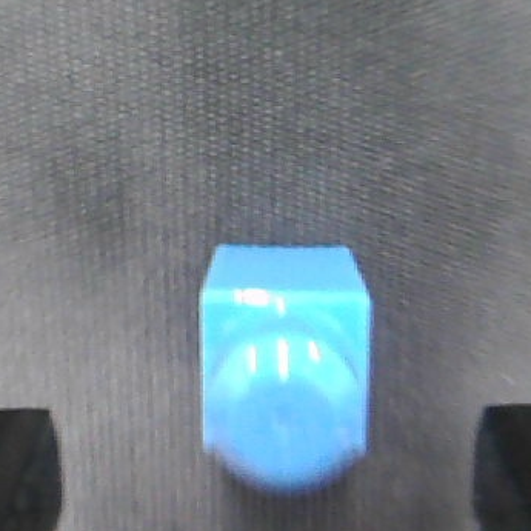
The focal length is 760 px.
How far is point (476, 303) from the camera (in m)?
0.180
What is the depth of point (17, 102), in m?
0.174
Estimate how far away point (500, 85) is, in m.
0.170
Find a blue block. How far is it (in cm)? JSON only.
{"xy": [285, 310], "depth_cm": 13.8}
